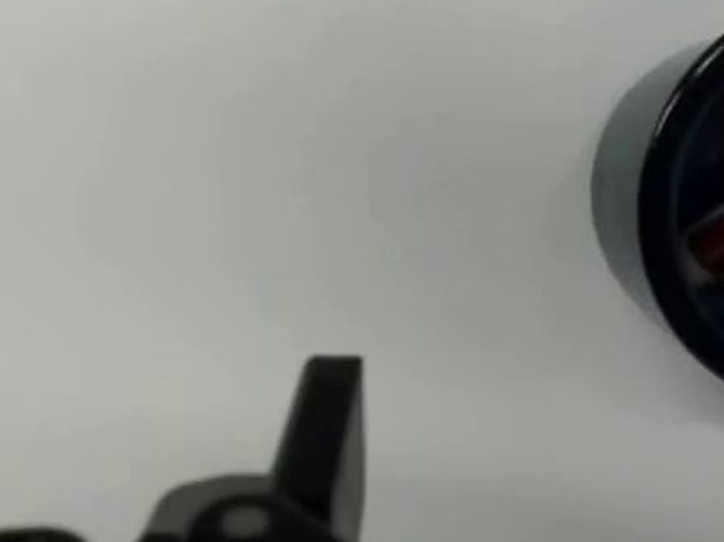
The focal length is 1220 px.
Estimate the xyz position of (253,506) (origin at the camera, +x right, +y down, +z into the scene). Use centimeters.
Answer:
(-1.0, 2.2, 11.8)

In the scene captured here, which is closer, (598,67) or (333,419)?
(333,419)

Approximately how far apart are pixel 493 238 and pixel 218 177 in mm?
87

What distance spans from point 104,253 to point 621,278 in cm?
16.0

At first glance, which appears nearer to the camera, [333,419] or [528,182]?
[333,419]

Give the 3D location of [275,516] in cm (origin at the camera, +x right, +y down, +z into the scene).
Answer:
(-0.8, 2.3, 11.7)

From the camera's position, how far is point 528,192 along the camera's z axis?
1.249 feet

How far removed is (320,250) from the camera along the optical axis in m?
0.38

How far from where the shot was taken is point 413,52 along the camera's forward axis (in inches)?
14.80

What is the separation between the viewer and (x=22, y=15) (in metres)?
0.38

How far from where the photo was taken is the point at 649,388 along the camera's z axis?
0.39m

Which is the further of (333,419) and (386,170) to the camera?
(386,170)

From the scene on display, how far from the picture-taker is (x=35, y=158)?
1.251ft

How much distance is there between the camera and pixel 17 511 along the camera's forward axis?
0.40m

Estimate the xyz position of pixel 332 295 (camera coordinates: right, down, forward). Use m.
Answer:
(-0.009, 0.008, 0.385)

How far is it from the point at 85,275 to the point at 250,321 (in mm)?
52

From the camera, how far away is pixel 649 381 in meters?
0.39

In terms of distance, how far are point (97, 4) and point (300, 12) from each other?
0.06 m

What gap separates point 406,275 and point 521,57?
3.03 inches

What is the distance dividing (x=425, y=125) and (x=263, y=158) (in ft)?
0.17

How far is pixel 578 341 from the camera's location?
386 millimetres
